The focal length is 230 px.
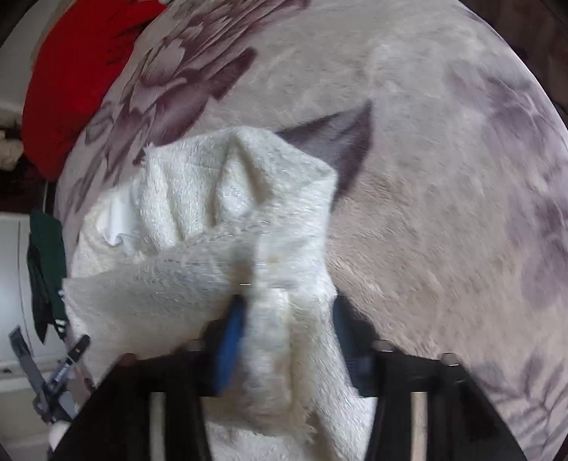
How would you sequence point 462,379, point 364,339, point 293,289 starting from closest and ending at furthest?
point 462,379
point 364,339
point 293,289

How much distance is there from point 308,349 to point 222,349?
0.038 meters

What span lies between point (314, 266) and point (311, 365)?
45mm

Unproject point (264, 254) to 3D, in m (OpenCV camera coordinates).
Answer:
(-0.009, 0.011, 0.106)

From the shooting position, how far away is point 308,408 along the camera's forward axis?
0.269 ft

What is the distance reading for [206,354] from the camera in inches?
2.61

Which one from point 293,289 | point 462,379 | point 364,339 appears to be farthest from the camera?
point 293,289

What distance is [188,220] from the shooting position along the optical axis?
12.9 centimetres

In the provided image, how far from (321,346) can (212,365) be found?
0.047 metres

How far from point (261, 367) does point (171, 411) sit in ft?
0.178

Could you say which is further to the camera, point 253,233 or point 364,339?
point 253,233

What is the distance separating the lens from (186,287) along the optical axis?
11.6cm

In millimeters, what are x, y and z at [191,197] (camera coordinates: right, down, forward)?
(-57, -21, 133)

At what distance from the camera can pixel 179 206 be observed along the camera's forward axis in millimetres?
134

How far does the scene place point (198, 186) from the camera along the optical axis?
0.133 metres

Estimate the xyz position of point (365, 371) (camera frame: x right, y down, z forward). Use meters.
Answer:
(0.027, 0.047, 0.064)

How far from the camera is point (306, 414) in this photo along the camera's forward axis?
82 millimetres

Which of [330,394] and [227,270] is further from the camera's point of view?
[227,270]

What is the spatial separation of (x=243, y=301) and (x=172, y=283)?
47 mm

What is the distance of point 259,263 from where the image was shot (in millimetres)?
105

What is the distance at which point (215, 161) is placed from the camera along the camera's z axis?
132mm
